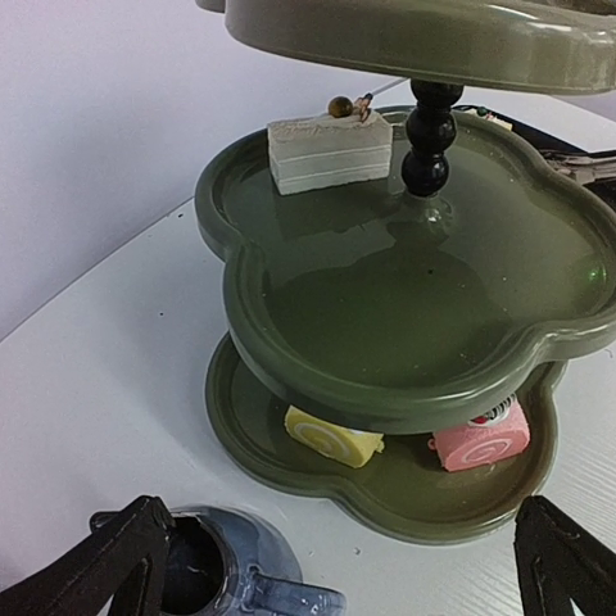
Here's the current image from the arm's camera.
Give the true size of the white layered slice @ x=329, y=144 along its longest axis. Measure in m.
0.070m.
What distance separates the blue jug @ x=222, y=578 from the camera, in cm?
16.2cm.
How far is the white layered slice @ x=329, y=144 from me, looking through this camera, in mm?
234mm.
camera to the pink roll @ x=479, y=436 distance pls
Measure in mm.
233mm.
